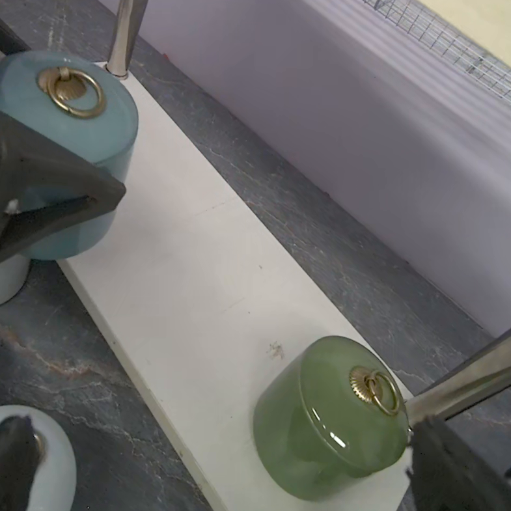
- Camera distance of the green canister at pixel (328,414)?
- approx. 25.6 centimetres
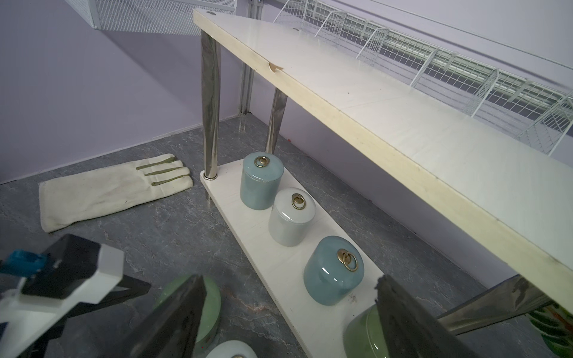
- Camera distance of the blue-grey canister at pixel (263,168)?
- approx. 37.5 centimetres
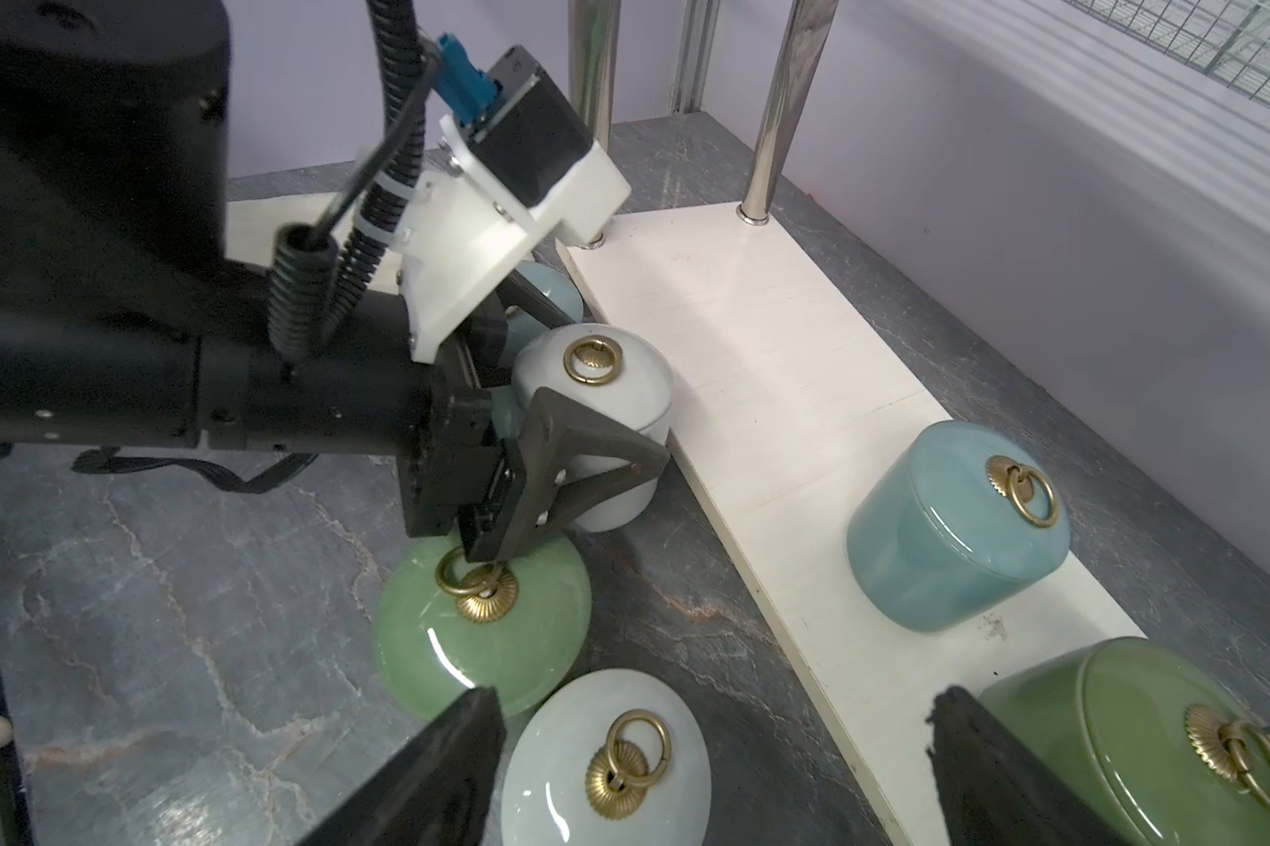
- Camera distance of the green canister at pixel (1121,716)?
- approx. 17.5 centimetres
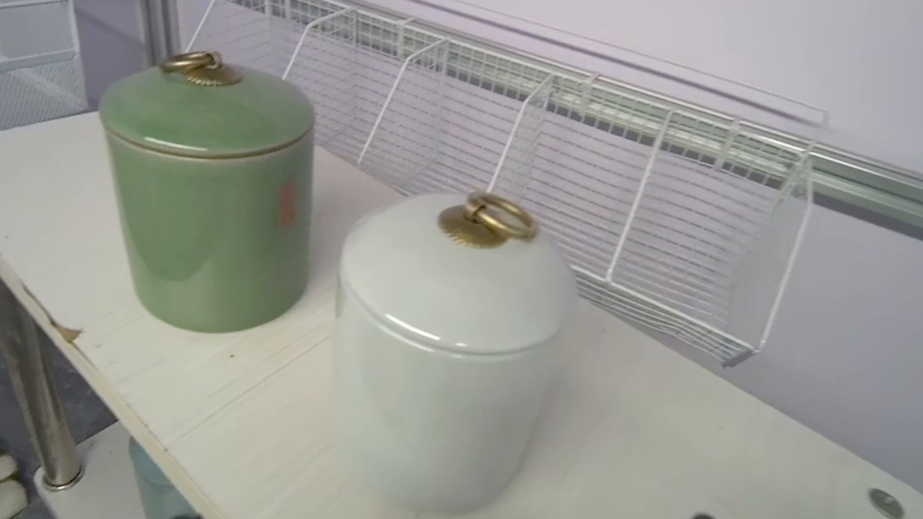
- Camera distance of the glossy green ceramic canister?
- approx. 19.6 centimetres
